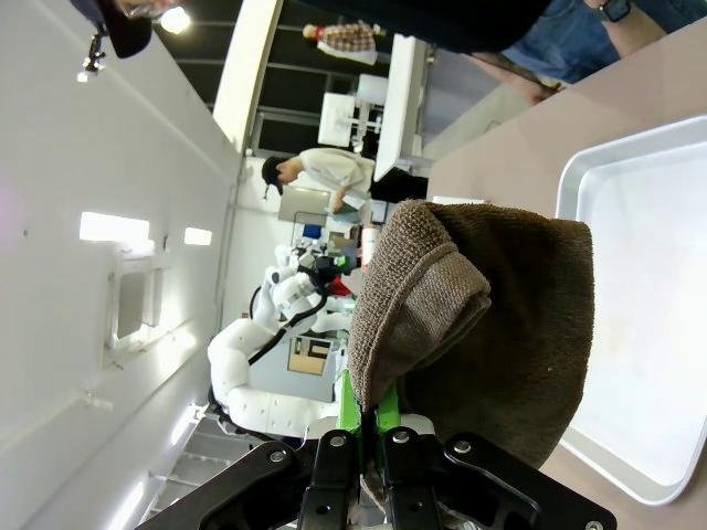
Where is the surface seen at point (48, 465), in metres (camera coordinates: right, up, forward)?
(-1.746, -1.089, 1.627)

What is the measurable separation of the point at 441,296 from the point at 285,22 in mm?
7355

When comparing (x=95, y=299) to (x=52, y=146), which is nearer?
(x=52, y=146)

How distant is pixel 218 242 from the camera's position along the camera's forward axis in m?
5.370

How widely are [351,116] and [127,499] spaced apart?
5.187 meters

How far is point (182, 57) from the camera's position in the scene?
5419 millimetres

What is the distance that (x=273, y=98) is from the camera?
20.179ft

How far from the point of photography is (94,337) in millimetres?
2299

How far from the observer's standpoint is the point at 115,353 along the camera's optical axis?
2626 mm

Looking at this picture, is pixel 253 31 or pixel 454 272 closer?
pixel 454 272

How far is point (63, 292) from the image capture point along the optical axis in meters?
1.915

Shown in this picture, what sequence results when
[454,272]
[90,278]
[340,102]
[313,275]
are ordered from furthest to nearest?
[340,102] > [90,278] > [313,275] > [454,272]

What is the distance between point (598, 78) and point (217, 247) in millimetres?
5366

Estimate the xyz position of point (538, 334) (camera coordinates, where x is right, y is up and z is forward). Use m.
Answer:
(0.076, -0.025, 0.154)

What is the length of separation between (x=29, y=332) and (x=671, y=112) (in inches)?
95.55

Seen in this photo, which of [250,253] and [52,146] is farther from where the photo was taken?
[250,253]

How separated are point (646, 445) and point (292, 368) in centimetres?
325.4

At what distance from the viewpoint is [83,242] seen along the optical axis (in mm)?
2091

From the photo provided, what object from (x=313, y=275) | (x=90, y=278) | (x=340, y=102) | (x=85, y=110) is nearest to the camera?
(x=313, y=275)

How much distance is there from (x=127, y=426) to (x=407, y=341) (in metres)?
3.485

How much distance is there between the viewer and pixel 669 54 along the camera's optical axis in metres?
0.293

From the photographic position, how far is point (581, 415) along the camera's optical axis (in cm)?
41.1

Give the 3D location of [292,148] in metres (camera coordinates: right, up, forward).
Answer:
(-1.000, 2.034, 6.259)
